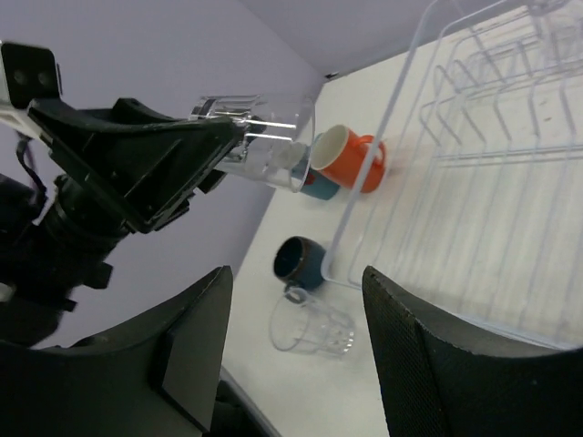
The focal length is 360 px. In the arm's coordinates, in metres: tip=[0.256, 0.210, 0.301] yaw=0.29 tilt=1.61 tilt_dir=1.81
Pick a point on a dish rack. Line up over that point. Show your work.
Dish rack: pixel (470, 222)
Where the gripper would land: (565, 404)
Offset right in the picture ≈ -0.008 m
Offset up in the picture ≈ 0.202 m
Picture right, in the arm's axes = (cos(yaw), sin(yaw)) = (cos(0.29), sin(0.29)) = (0.958, 0.286)
Picture up, in the arm's axes = (-sin(yaw), cos(yaw)) = (-0.286, 0.958)
Move = offset right × picture right + offset up × picture up = -0.008 × (0.958, 0.286) + 0.202 × (-0.286, 0.958) = (-0.065, 0.191) m
Target = tip + move = (0.256, 0.210) + (-0.065, 0.191) = (0.191, 0.401) m
Distance to move = √((-0.065)² + 0.191²) = 0.202 m
Lined up before moving (within 0.02 m)? 0.202 ≥ 0.02, so no
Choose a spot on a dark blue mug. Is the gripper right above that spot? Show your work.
Dark blue mug: pixel (301, 255)
Where the gripper would land: (565, 404)
Offset right in the picture ≈ -0.262 m
Offset up in the picture ≈ 0.282 m
Picture right, in the arm's axes = (cos(yaw), sin(yaw)) = (cos(0.29), sin(0.29)) = (0.958, 0.286)
Picture up, in the arm's axes = (-sin(yaw), cos(yaw)) = (-0.286, 0.958)
Move = offset right × picture right + offset up × picture up = -0.262 × (0.958, 0.286) + 0.282 × (-0.286, 0.958) = (-0.332, 0.195) m
Target = tip + move = (0.256, 0.210) + (-0.332, 0.195) = (-0.076, 0.405) m
Distance to move = √((-0.332)² + 0.195²) = 0.385 m
Lined up (within 0.02 m)? 0.385 ≥ 0.02, so no
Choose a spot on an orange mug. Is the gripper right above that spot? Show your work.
Orange mug: pixel (337, 161)
Where the gripper would land: (565, 404)
Offset right in the picture ≈ -0.114 m
Offset up in the picture ≈ 0.337 m
Picture right, in the arm's axes = (cos(yaw), sin(yaw)) = (cos(0.29), sin(0.29)) = (0.958, 0.286)
Picture up, in the arm's axes = (-sin(yaw), cos(yaw)) = (-0.286, 0.958)
Move = offset right × picture right + offset up × picture up = -0.114 × (0.958, 0.286) + 0.337 × (-0.286, 0.958) = (-0.206, 0.290) m
Target = tip + move = (0.256, 0.210) + (-0.206, 0.290) = (0.050, 0.500) m
Distance to move = √((-0.206)² + 0.290²) = 0.356 m
Lined up (within 0.02 m)? 0.356 ≥ 0.02, so no
